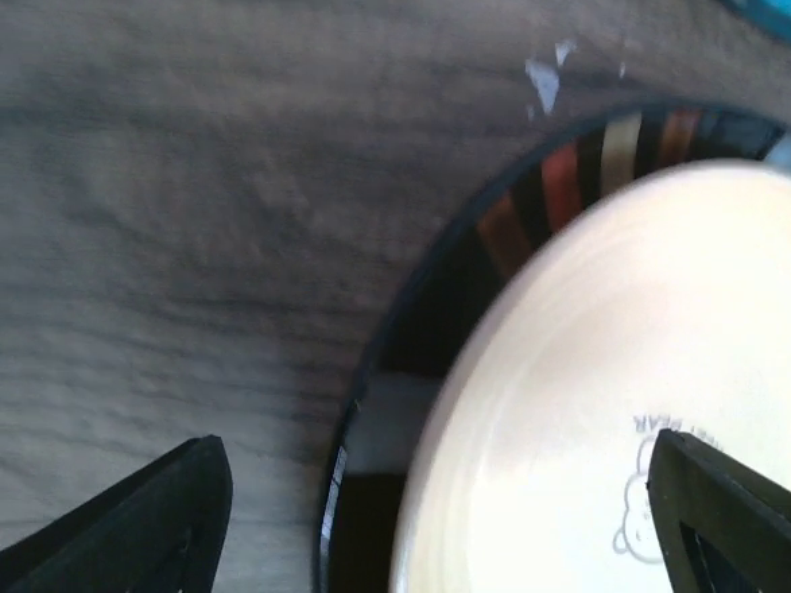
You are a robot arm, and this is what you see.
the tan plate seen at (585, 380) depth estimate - 6 in
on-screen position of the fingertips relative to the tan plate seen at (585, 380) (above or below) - below
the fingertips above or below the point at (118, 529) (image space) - above
